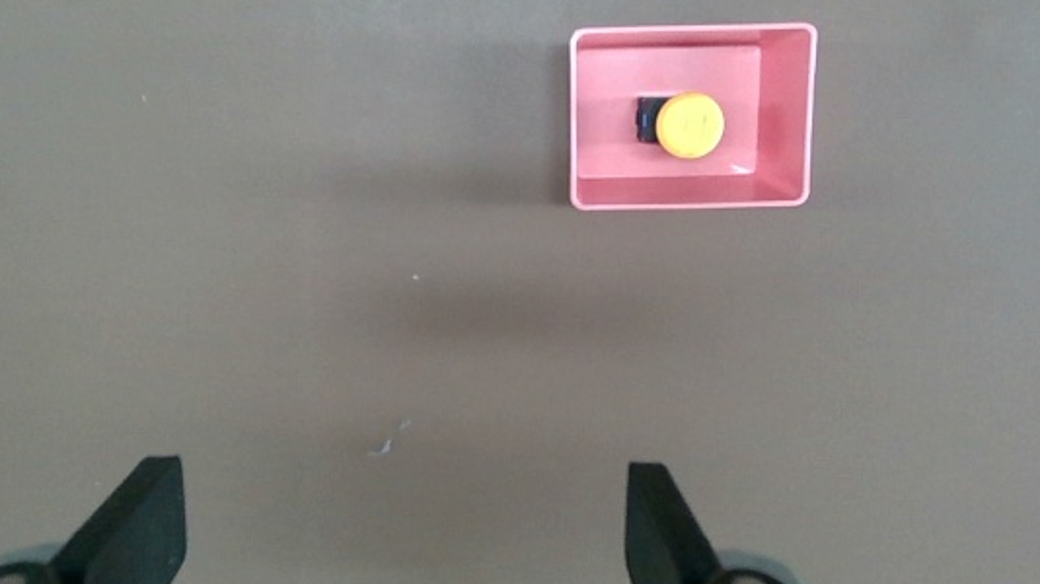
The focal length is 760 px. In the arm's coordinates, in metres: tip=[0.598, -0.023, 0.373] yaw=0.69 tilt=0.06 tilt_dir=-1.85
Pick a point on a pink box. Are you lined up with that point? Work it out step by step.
Pink box: pixel (754, 69)
Going straight down, the gripper lands at: (467, 213)
Offset right in the picture ≈ 0.195 m
Offset up in the picture ≈ 0.097 m
Picture right, in the arm's axes = (cos(yaw), sin(yaw)) = (cos(0.69), sin(0.69)) = (0.771, 0.637)
Picture up, in the arm's axes = (-sin(yaw), cos(yaw)) = (-0.637, 0.771)
Move = offset right * picture right + offset up * picture up = 0.195 * (0.771, 0.637) + 0.097 * (-0.637, 0.771) = (0.089, 0.199) m
Goal = tip + move = (0.598, -0.023) + (0.089, 0.199) = (0.687, 0.176) m
Length of the move = sqrt(0.089^2 + 0.199^2) = 0.218 m
Lined up (within 0.02 m)? 0.218 >= 0.02, so no
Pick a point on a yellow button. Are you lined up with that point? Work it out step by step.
Yellow button: pixel (688, 121)
Going straight down, the gripper lands at: (467, 213)
Offset right in the picture ≈ 0.132 m
Offset up in the picture ≈ 0.066 m
Picture right, in the arm's axes = (cos(yaw), sin(yaw)) = (cos(0.69), sin(0.69)) = (0.771, 0.637)
Picture up, in the arm's axes = (-sin(yaw), cos(yaw)) = (-0.637, 0.771)
Move = offset right * picture right + offset up * picture up = 0.132 * (0.771, 0.637) + 0.066 * (-0.637, 0.771) = (0.060, 0.135) m
Goal = tip + move = (0.598, -0.023) + (0.060, 0.135) = (0.658, 0.112) m
Length of the move = sqrt(0.060^2 + 0.135^2) = 0.148 m
Lined up (within 0.02 m)? 0.148 >= 0.02, so no
